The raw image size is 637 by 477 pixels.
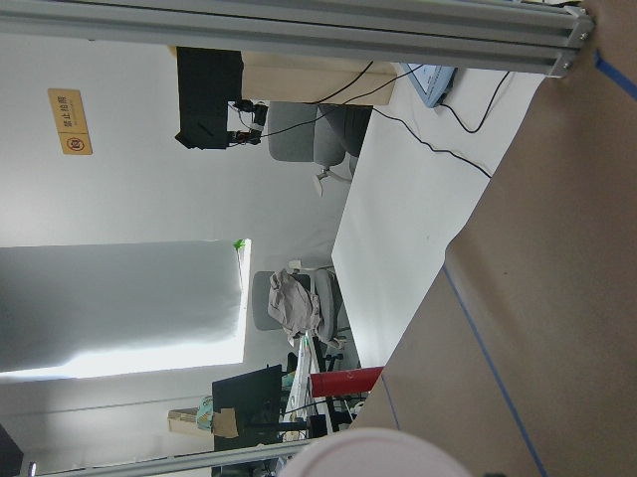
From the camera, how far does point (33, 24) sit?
0.371m

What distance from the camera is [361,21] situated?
421 mm

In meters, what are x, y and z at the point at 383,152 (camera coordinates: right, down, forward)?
(0.180, -0.238, 1.294)

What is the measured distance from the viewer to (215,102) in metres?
1.156

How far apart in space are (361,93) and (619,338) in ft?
2.945

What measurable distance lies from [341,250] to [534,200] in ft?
3.726

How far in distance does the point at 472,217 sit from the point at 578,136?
0.220 m

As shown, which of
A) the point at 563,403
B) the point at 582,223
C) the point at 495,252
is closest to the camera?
the point at 582,223

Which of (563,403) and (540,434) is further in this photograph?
(540,434)

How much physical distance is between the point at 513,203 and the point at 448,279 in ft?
0.679

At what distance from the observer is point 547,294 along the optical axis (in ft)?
1.833

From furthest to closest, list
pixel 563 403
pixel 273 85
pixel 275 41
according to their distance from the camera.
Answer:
1. pixel 273 85
2. pixel 563 403
3. pixel 275 41

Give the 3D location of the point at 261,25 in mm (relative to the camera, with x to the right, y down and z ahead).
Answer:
(-51, -187, 405)

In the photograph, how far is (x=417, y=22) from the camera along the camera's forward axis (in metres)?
0.432

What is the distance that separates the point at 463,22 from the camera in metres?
0.441

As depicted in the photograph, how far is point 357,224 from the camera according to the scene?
1.513 meters

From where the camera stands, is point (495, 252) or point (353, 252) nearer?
point (495, 252)

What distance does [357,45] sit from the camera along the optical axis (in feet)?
1.428

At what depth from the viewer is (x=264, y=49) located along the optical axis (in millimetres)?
421

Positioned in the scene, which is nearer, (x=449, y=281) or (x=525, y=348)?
(x=525, y=348)

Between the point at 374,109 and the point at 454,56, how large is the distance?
2.902 feet

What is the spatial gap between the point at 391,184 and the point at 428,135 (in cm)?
23.0

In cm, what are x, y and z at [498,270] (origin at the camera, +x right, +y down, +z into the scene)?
(25.2, 4.8, 65.0)
